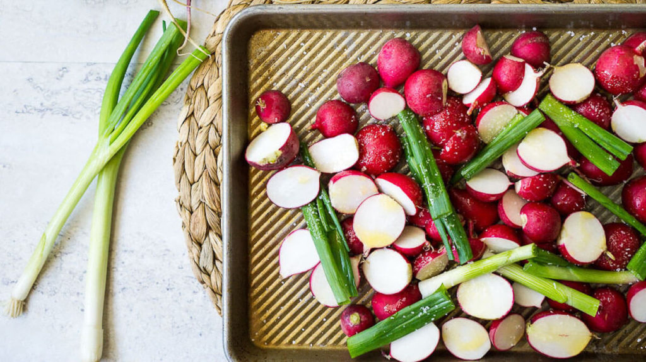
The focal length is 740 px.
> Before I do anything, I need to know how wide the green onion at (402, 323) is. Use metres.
About 0.015 m.
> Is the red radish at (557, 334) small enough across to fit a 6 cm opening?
Yes.
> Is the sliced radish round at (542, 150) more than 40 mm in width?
No.
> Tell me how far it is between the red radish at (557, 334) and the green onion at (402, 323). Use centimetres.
About 10.0 cm.
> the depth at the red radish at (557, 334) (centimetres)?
About 47.3 cm.
